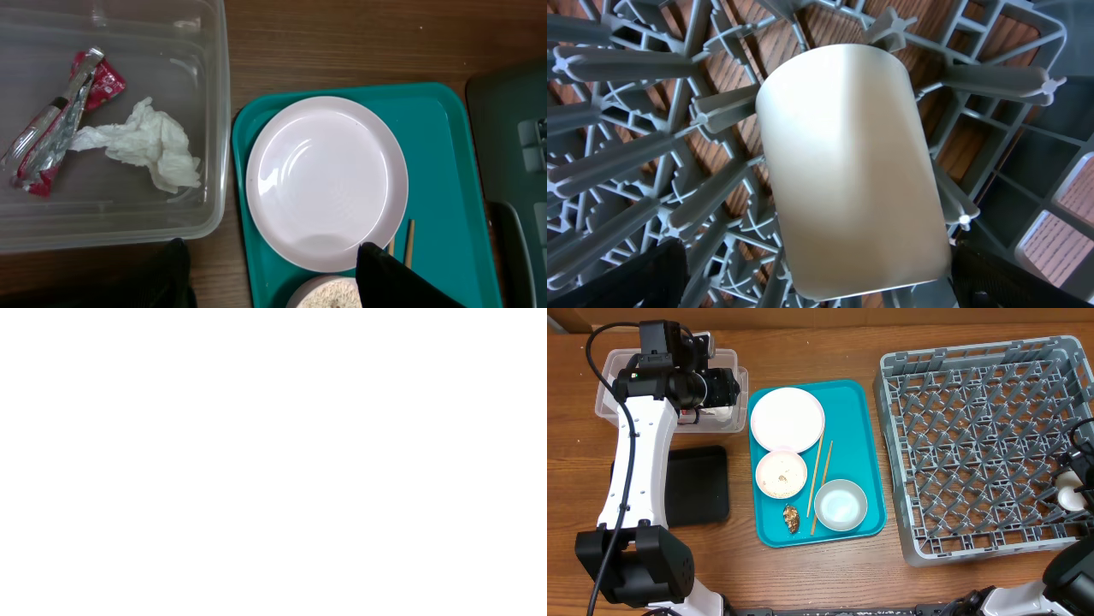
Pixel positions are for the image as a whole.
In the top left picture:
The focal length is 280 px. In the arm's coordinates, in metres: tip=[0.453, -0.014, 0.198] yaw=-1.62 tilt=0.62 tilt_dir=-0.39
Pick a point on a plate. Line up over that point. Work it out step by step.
Plate: pixel (325, 179)
Where the gripper would land: (227, 209)
Gap right in the picture ≈ 0.106 m
Gap up in the picture ≈ 0.033 m
Picture right, in the arm's axes = (cos(yaw), sin(yaw)) = (cos(-1.62), sin(-1.62)) = (-0.049, -0.999)
Picture up, in the arm's axes = (-sin(yaw), cos(yaw)) = (0.999, -0.049)
Move = gap right × picture right + gap up × picture up = 0.106 × (-0.049, -0.999) + 0.033 × (0.999, -0.049) = (0.028, -0.108) m
Goal = tip + move = (0.453, -0.014) + (0.028, -0.108) = (0.481, -0.122) m
Length of the move = √(0.028² + (-0.108)²) = 0.112 m
Already lined up (within 0.02 m)? 0.112 ≥ 0.02, so no
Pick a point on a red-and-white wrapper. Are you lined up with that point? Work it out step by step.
Red-and-white wrapper: pixel (60, 128)
Where the gripper would land: (227, 209)
Gap right in the picture ≈ -0.140 m
Gap up in the picture ≈ 0.067 m
Picture right, in the arm's axes = (cos(yaw), sin(yaw)) = (cos(-1.62), sin(-1.62)) = (-0.049, -0.999)
Picture up, in the arm's axes = (-sin(yaw), cos(yaw)) = (0.999, -0.049)
Move = gap right × picture right + gap up × picture up = -0.140 × (-0.049, -0.999) + 0.067 × (0.999, -0.049) = (0.074, 0.137) m
Goal = tip + move = (0.453, -0.014) + (0.074, 0.137) = (0.527, 0.123) m
Length of the move = √(0.074² + 0.137²) = 0.156 m
Lined up (within 0.02 m)? 0.156 ≥ 0.02, so no
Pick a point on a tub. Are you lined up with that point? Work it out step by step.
Tub: pixel (219, 128)
Where the gripper would land: (227, 209)
Gap right in the picture ≈ -0.016 m
Gap up in the picture ≈ 0.063 m
Picture right, in the arm's axes = (cos(yaw), sin(yaw)) = (cos(-1.62), sin(-1.62)) = (-0.049, -0.999)
Picture up, in the arm's axes = (-sin(yaw), cos(yaw)) = (0.999, -0.049)
Move = gap right × picture right + gap up × picture up = -0.016 × (-0.049, -0.999) + 0.063 × (0.999, -0.049) = (0.064, 0.013) m
Goal = tip + move = (0.453, -0.014) + (0.064, 0.013) = (0.517, -0.001) m
Length of the move = √(0.064² + 0.013²) = 0.065 m
Lined up (within 0.02 m)? 0.065 ≥ 0.02, so no
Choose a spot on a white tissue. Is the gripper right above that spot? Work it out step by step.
White tissue: pixel (149, 149)
Where the gripper would land: (227, 209)
Gap right in the picture ≈ -0.073 m
Gap up in the picture ≈ 0.053 m
Picture right, in the arm's axes = (cos(yaw), sin(yaw)) = (cos(-1.62), sin(-1.62)) = (-0.049, -0.999)
Picture up, in the arm's axes = (-sin(yaw), cos(yaw)) = (0.999, -0.049)
Move = gap right × picture right + gap up × picture up = -0.073 × (-0.049, -0.999) + 0.053 × (0.999, -0.049) = (0.057, 0.070) m
Goal = tip + move = (0.453, -0.014) + (0.057, 0.070) = (0.510, 0.056) m
Length of the move = √(0.057² + 0.070²) = 0.090 m
Lined up (within 0.02 m)? 0.090 ≥ 0.02, so no
